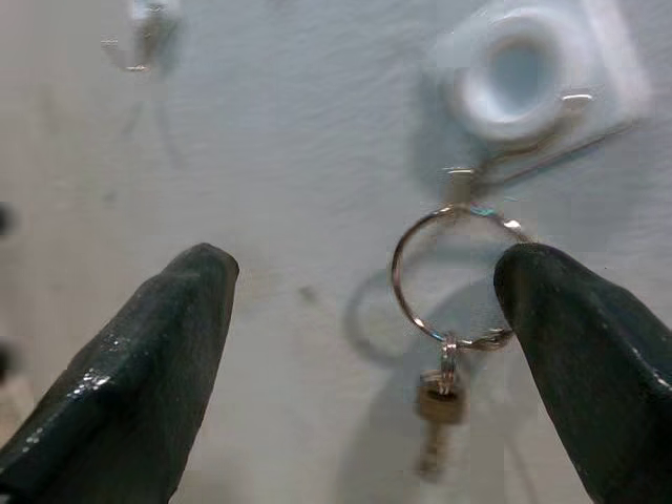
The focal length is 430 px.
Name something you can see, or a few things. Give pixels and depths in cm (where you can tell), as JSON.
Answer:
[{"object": "small key", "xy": [438, 404], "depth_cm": 13.3}, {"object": "metal ring", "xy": [452, 278]}]

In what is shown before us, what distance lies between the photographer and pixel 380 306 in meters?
0.15

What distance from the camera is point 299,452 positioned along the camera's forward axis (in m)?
0.20

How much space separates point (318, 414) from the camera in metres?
0.19

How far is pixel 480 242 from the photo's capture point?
4.83 inches

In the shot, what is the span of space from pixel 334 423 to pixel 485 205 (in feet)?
0.39

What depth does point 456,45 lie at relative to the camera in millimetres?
118

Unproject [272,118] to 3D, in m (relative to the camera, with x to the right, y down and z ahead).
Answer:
(-0.027, -0.055, 0.179)

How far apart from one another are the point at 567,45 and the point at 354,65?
0.07 meters

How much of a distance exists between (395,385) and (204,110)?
162 millimetres

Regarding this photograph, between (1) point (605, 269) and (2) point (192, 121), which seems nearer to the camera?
(1) point (605, 269)

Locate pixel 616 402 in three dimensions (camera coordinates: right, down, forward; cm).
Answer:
(4.2, 2.3, 6.3)

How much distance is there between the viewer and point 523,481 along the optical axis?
0.12m

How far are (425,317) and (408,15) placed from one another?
0.310 feet

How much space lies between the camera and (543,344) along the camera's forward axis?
3.27 inches

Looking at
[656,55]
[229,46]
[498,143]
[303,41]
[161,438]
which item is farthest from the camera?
[229,46]

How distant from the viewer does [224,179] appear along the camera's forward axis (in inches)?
8.35

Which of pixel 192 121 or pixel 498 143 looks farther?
pixel 192 121
